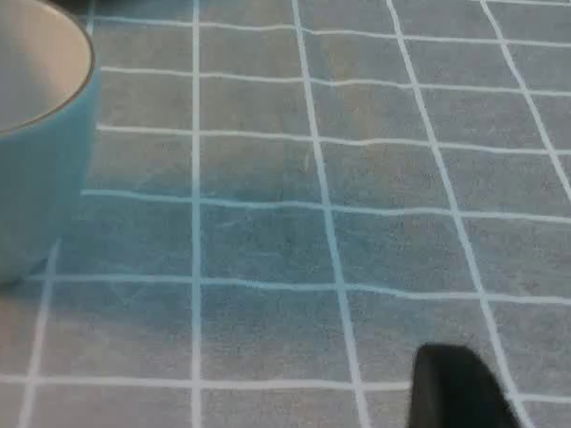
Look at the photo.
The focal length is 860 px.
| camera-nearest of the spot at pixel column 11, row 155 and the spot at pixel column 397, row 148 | the spot at pixel column 11, row 155 |
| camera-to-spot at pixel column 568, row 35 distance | 17 inches |
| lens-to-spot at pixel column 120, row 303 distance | 11 inches |
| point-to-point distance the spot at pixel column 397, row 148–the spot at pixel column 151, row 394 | 6 inches |
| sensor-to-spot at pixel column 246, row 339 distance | 11 inches |
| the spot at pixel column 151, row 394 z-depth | 10 inches |
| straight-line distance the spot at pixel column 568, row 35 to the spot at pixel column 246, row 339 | 10 inches |
